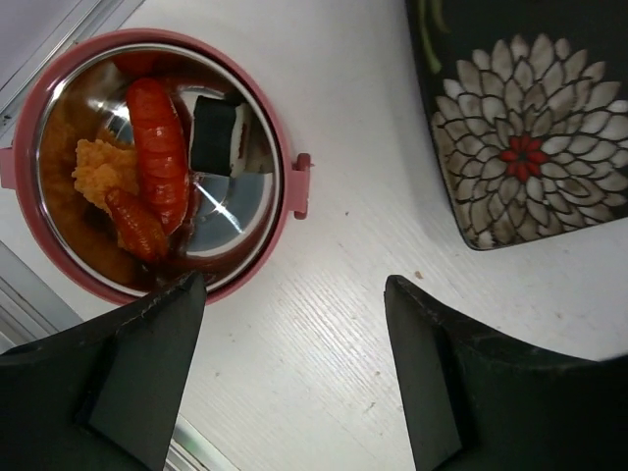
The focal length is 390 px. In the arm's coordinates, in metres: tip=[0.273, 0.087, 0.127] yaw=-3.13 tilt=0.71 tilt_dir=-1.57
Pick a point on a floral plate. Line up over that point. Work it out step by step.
Floral plate: pixel (524, 92)
Where the gripper would land: (298, 234)
Gap right in the image ≈ 0.140 m
Gap up in the image ≈ 0.091 m
Image right, in the arm's axes = (cos(yaw), sin(yaw)) = (cos(-3.13), sin(-3.13)) = (-1.000, -0.012)
Image up, in the arm's axes = (-sin(yaw), cos(yaw)) = (0.012, -1.000)
Move = gap right × image right + gap up × image up = 0.140 × (-1.000, -0.012) + 0.091 × (0.012, -1.000) = (-0.139, -0.093) m
Target = tip + move = (0.273, 0.087) + (-0.139, -0.093) = (0.134, -0.006) m
Length of the move = √((-0.139)² + (-0.093)²) = 0.167 m
Lined up already (within 0.02 m)? 0.167 ≥ 0.02, so no
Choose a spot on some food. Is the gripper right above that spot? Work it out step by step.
Food: pixel (158, 132)
Where the gripper would land: (298, 234)
Gap right in the image ≈ -0.080 m
Gap up in the image ≈ 0.065 m
Image right, in the arm's axes = (cos(yaw), sin(yaw)) = (cos(-3.13), sin(-3.13)) = (-1.000, -0.012)
Image up, in the arm's axes = (-sin(yaw), cos(yaw)) = (0.012, -1.000)
Move = gap right × image right + gap up × image up = -0.080 × (-1.000, -0.012) + 0.065 × (0.012, -1.000) = (0.081, -0.064) m
Target = tip + move = (0.273, 0.087) + (0.081, -0.064) = (0.354, 0.023) m
Length of the move = √(0.081² + (-0.064)²) = 0.103 m
Lined up (within 0.02 m)? 0.103 ≥ 0.02, so no
